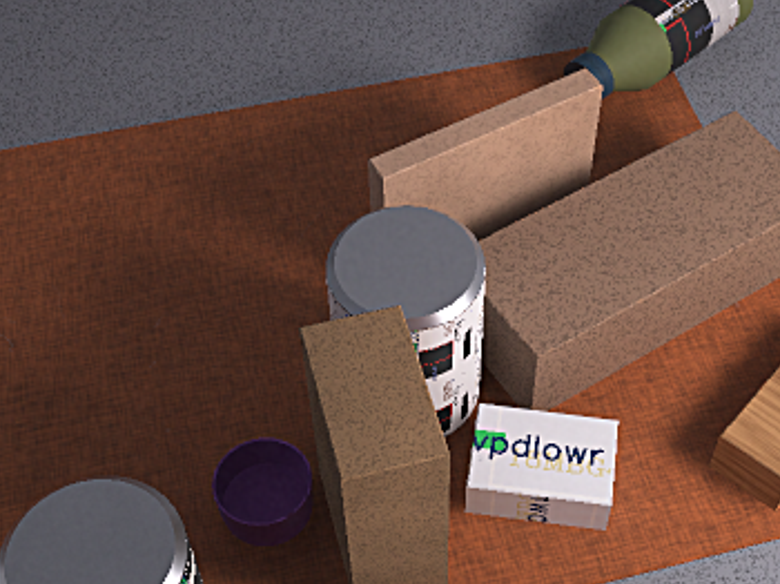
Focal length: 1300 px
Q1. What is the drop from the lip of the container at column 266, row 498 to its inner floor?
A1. 2.1 cm

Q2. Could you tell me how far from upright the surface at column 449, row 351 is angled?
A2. 0°

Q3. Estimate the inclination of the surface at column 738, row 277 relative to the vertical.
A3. 0°

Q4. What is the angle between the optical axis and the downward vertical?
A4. 37°

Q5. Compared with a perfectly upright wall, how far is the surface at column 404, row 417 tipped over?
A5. 90°

